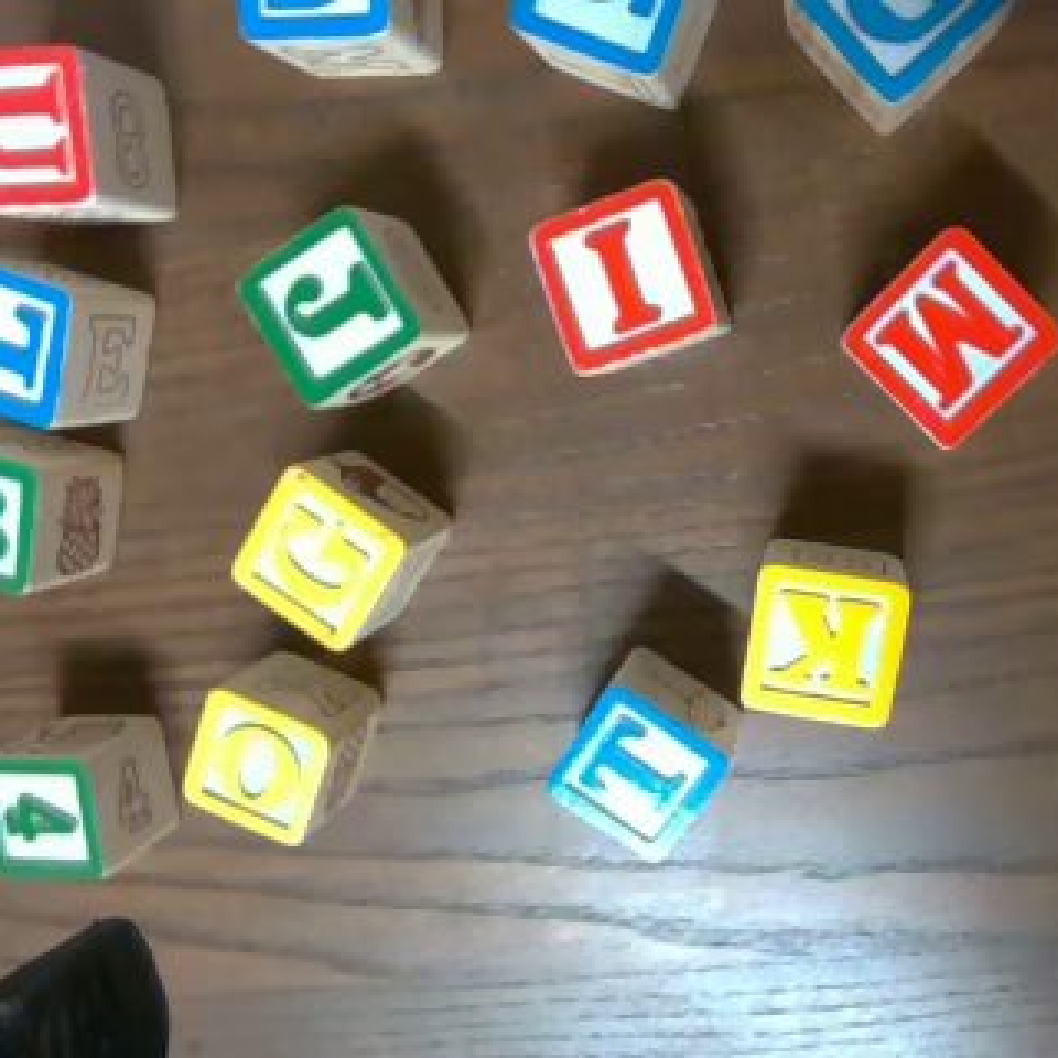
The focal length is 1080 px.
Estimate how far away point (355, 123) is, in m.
0.234
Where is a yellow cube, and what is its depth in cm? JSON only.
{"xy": [834, 596], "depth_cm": 21.1}
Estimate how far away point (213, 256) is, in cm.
24.5
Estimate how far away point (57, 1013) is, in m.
0.080
